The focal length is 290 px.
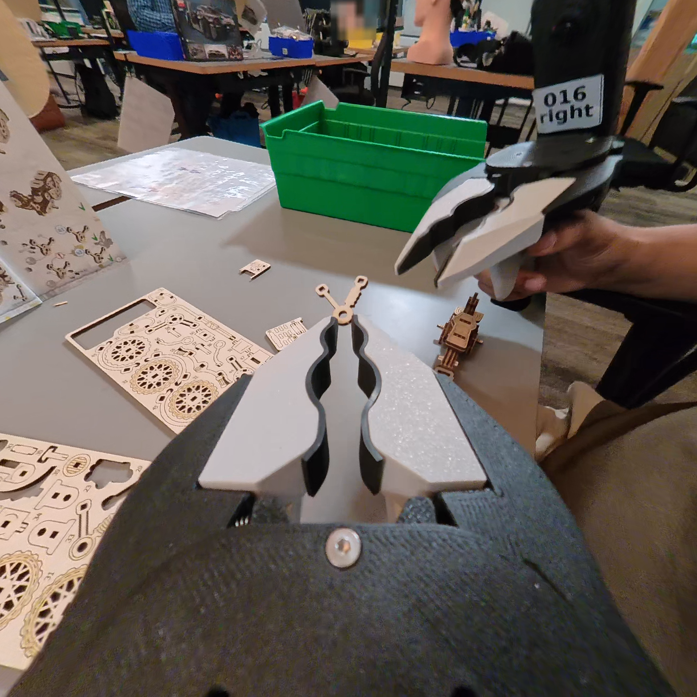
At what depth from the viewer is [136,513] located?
5.9 cm

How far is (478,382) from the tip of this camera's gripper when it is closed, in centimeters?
14.9

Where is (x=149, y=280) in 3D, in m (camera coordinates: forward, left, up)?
(0.310, 0.211, 0.072)

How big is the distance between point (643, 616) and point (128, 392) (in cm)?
32.3

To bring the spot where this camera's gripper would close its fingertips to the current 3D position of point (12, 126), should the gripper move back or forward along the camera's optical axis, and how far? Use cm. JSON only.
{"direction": "forward", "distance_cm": 9.6}

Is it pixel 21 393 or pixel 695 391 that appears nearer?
pixel 21 393

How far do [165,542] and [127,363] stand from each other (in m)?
0.23

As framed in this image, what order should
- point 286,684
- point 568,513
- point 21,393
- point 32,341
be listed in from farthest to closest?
point 32,341
point 21,393
point 568,513
point 286,684

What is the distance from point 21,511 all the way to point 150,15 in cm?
267.9

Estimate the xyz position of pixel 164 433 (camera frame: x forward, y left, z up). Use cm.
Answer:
(20.0, 12.6, -5.8)

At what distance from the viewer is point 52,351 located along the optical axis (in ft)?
0.79

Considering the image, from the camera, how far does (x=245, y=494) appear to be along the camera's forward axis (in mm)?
62

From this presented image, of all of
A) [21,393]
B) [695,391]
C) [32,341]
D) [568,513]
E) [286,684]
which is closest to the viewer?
[286,684]

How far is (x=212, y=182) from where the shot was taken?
1.617 ft

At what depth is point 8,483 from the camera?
6.77 inches

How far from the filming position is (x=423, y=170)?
1.132 ft

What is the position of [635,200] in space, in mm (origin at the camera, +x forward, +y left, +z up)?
(2572, -2527, 1298)

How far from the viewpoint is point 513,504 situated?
6.1 cm

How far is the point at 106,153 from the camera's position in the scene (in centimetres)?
261.6

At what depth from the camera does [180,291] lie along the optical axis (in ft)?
0.99

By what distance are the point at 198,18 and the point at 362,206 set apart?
2.28 m

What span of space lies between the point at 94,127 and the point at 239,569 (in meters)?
4.74

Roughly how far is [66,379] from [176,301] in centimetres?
10.5

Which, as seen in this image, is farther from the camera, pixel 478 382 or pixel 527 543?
pixel 478 382

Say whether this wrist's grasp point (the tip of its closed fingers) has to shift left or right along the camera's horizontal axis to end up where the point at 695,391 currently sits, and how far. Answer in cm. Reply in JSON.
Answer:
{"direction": "right", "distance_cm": 137.5}

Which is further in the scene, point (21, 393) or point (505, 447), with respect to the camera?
point (21, 393)

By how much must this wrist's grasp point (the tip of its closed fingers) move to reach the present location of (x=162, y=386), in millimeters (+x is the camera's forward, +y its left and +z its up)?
(70, 142, -43)
